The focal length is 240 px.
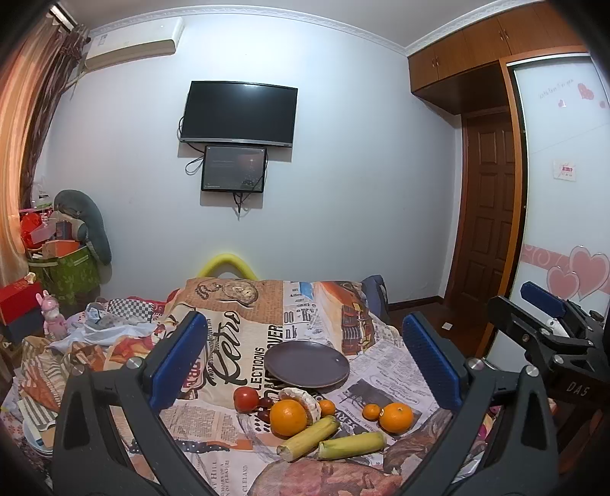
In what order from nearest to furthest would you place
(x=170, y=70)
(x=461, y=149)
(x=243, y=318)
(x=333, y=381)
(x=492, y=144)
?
(x=333, y=381) → (x=243, y=318) → (x=170, y=70) → (x=492, y=144) → (x=461, y=149)

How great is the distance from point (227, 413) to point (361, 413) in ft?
0.809

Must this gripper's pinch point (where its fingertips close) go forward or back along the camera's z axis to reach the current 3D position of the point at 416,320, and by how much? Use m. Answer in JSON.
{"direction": "back", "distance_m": 0.030}

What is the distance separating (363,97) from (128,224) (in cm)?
194.4

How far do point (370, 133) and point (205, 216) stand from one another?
133.3 cm

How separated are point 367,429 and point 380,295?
141.2 centimetres

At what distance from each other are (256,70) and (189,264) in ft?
4.653

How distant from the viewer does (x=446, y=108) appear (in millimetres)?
1727

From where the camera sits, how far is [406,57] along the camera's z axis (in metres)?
1.548

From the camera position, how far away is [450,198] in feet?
6.538

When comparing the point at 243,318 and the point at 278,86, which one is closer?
the point at 243,318

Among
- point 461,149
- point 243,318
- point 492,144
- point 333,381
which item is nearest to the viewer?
point 333,381

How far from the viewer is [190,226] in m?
1.385

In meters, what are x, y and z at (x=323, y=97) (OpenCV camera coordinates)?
(0.131, -1.068, 1.454)

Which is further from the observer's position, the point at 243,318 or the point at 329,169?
the point at 329,169

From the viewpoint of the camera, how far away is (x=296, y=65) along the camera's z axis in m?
1.339

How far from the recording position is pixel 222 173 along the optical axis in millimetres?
1309

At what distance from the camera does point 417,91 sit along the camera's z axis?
5.177ft

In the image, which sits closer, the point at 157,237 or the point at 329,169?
the point at 157,237

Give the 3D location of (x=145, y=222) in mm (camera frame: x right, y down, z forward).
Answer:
(-1053, -154, 1276)

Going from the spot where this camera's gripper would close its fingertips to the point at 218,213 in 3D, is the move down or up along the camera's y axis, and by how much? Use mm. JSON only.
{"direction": "up", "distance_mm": 239}

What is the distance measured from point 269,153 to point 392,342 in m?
1.308

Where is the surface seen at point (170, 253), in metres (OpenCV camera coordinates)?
(-0.894, 0.055, 1.369)

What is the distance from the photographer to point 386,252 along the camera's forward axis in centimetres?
186.0

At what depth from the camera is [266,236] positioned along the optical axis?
5.077ft

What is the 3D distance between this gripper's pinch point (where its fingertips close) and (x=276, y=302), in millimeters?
672

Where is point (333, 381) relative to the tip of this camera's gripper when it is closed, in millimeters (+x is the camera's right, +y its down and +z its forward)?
(57, 246, 295)
